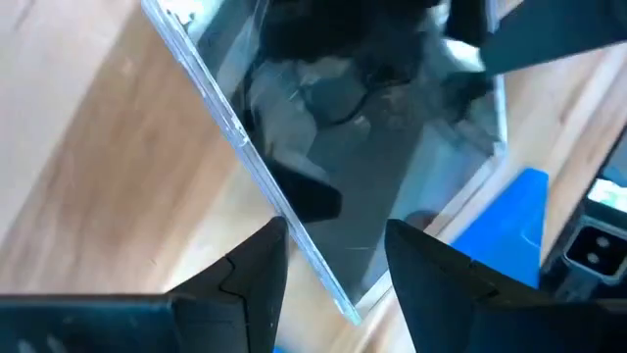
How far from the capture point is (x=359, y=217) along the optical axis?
0.14 m

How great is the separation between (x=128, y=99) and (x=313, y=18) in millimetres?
64

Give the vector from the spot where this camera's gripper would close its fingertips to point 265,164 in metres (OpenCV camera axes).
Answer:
(-0.028, -0.024, 0.002)

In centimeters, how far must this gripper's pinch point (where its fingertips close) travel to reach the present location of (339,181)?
2.6

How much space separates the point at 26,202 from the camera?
83 mm

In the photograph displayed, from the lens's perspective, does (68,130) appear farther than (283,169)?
No

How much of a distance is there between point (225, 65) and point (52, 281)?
0.08m

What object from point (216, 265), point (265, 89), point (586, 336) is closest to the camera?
point (586, 336)

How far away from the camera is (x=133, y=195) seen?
0.320ft

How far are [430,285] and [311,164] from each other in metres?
0.06

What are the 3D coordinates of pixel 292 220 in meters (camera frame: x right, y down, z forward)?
(-0.009, 0.015, 0.122)

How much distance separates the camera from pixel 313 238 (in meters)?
0.13

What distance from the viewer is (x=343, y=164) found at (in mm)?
128

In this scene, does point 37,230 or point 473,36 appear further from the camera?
point 473,36

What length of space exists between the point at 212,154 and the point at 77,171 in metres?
0.04

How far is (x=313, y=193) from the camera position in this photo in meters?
0.12

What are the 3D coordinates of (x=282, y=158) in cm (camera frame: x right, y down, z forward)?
(-1.2, -0.8, 11.3)

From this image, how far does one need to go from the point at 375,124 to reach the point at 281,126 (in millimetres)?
44

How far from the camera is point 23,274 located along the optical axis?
8.7 cm

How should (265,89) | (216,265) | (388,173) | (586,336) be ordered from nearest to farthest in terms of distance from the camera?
(586,336) < (216,265) < (265,89) < (388,173)

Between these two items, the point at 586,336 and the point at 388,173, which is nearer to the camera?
the point at 586,336

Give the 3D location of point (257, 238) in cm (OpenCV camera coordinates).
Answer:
(-1.6, 1.6, 8.5)

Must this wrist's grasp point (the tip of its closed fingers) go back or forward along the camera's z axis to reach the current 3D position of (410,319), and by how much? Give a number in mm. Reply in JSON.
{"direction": "back", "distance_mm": 23}

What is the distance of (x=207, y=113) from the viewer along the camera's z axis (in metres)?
0.10

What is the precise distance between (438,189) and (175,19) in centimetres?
14.1

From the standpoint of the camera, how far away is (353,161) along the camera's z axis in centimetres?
13.0

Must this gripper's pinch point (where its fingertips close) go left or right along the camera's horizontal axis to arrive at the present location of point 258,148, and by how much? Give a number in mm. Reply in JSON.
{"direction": "left", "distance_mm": 30}
